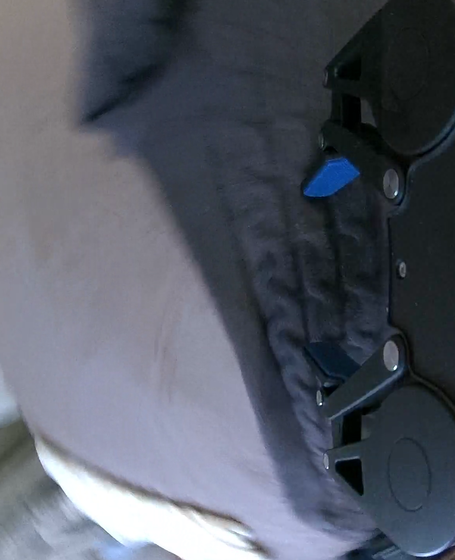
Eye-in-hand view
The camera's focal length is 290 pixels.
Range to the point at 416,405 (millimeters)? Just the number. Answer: 44
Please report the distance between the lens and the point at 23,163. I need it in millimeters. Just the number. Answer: 219
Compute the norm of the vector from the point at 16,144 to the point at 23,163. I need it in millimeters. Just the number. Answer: 27
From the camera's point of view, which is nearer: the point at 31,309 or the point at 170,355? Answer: point at 170,355
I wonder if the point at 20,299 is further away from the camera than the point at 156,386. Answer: Yep
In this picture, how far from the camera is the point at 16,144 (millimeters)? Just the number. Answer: 215
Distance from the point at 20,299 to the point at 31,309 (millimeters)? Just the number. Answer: 25
